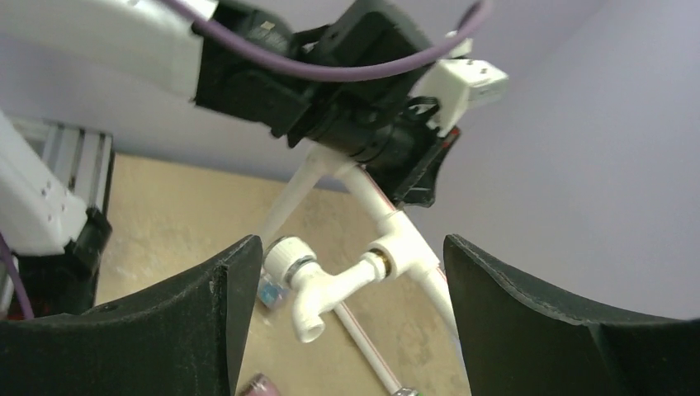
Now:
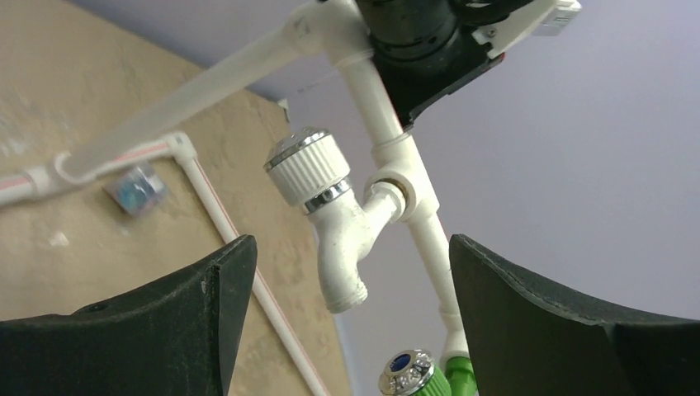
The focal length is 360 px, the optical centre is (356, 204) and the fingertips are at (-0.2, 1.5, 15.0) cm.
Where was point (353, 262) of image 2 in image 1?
[313, 311]
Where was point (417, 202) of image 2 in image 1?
[402, 263]
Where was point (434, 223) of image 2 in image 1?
[432, 280]
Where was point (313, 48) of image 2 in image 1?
[321, 169]
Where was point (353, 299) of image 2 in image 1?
[308, 334]
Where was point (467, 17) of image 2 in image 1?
[409, 117]
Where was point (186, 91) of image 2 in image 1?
[274, 207]
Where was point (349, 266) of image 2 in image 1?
[306, 313]
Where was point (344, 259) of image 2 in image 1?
[303, 308]
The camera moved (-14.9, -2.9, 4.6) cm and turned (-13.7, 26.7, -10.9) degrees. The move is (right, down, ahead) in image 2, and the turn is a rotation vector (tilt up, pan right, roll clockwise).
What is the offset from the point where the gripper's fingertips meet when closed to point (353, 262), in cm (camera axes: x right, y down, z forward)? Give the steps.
Same point in image 1: (313, 311)
Lens distortion: small
With the camera's turn undone = (313, 311) rotated by (13.7, -26.7, 10.9) degrees = (109, 203)
Parallax in x = 109 - 353 = -244 px
Pixels from centre = 109 - 356 = -247 px
Depth = (focal length * move right - pixels from centre * move ahead) / parallax = (360 * (-14.9) - (-247) * 4.6) / (-244) = (-5364 - (-1136.2)) / (-244) = -4227.8 / (-244) = 17.3 cm
Right of the camera = (x - centre x) * depth / focal length = (353 - 356) * 17.3 / 360 = -0.1 cm
Down from the camera = (y - centre y) * depth / focal length = (262 - 204) * 17.3 / 360 = 2.8 cm
From the fingertips = (right, down, depth) - fingertips = (-0.1, 2.8, 17.3) - (-0.2, 1.5, 15.0) = (0.1, 1.3, 2.3) cm
Would closing now pinch that exact spot? no
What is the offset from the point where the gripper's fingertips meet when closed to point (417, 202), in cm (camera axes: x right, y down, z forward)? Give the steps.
Same point in image 1: (402, 263)
Lens distortion: small
With the camera's turn undone = (402, 263) rotated by (13.7, -26.7, 10.9) degrees = (225, 167)
Parallax in x = 225 - 417 = -192 px
Pixels from centre = 225 - 356 = -131 px
Depth = (focal length * move right - pixels from centre * move ahead) / parallax = (360 * (-14.9) - (-131) * 4.6) / (-192) = (-5364 - (-602.6)) / (-192) = -4761.4 / (-192) = 24.8 cm
Right of the camera = (x - centre x) * depth / focal length = (417 - 356) * 24.8 / 360 = 4.2 cm
Down from the camera = (y - centre y) * depth / focal length = (202 - 204) * 24.8 / 360 = -0.1 cm
From the fingertips = (right, down, depth) - fingertips = (4.2, -0.1, 24.8) - (-0.2, 1.5, 15.0) = (4.4, -1.6, 9.8) cm
Would closing now pinch that exact spot? no
